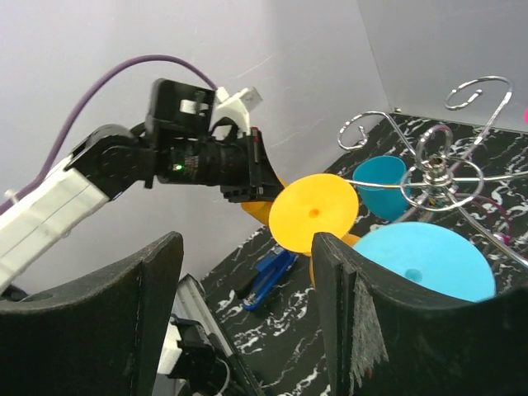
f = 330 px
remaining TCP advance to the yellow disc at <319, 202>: 0.09 meters
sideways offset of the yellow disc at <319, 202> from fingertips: 0.05 meters right
